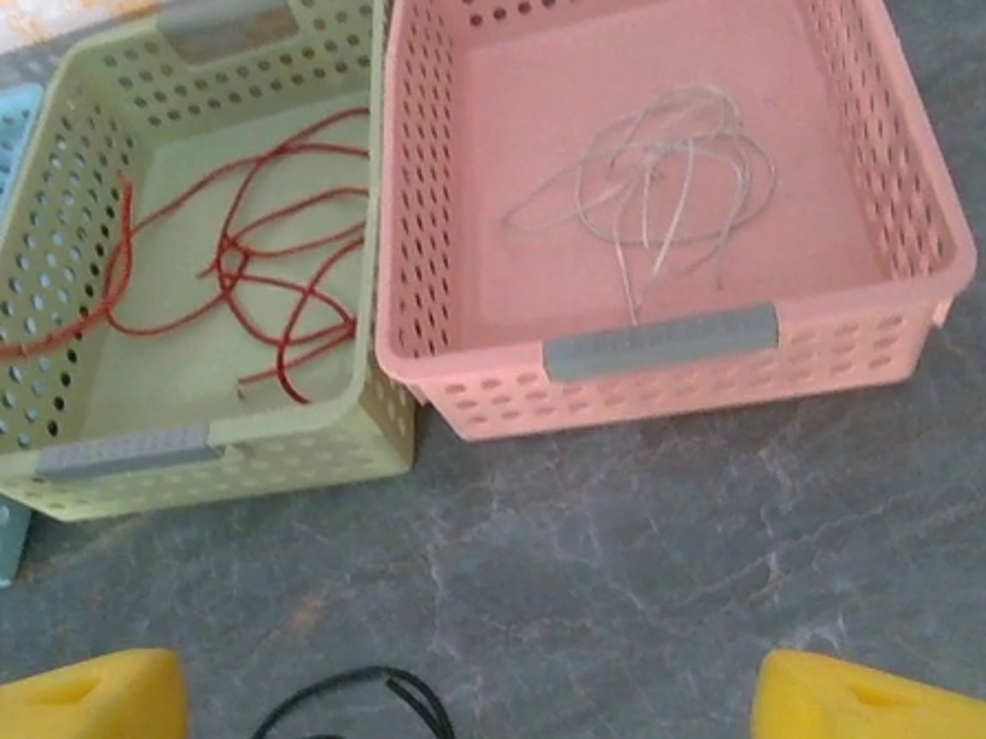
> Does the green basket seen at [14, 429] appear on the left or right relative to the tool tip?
left
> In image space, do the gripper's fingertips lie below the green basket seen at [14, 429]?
yes
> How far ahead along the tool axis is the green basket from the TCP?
approximately 294 millimetres
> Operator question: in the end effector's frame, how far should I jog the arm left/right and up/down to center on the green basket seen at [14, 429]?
222 millimetres to the left; 137 millimetres down
